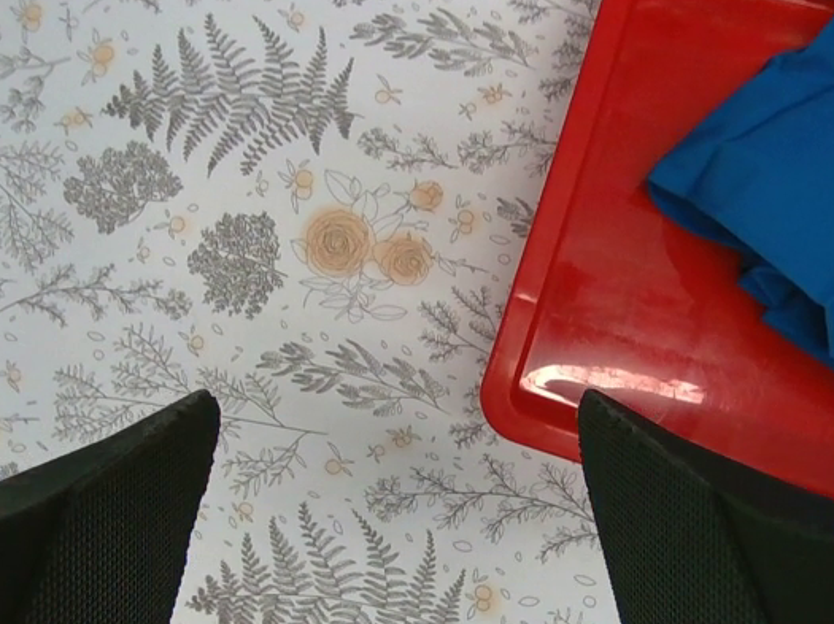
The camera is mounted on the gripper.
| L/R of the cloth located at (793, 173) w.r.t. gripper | right |
